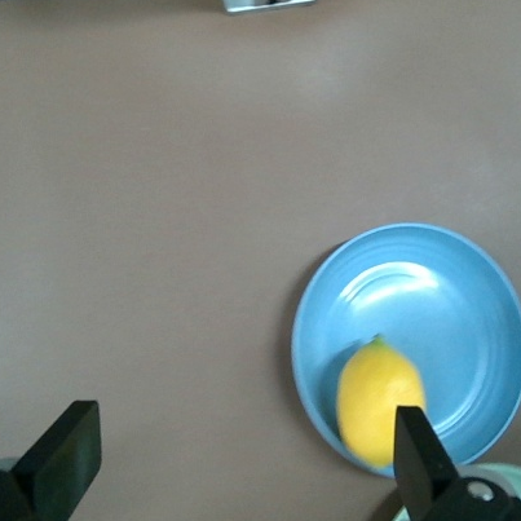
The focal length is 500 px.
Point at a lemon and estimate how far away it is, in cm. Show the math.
Pixel: (380, 382)
Opposite edges: (347, 446), (404, 355)
Apparent size = sqrt((404 - 347)**2 + (446 - 355)**2) = 107 px
Real size ~ 7.8 cm
Distance from the camera = focal length * real size / apparent size = 500 * 7.8 / 107 = 36.4 cm
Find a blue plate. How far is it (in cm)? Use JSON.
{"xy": [418, 285], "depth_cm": 42.5}
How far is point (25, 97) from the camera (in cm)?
39.9
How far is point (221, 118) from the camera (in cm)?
42.4
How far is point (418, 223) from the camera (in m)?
0.439
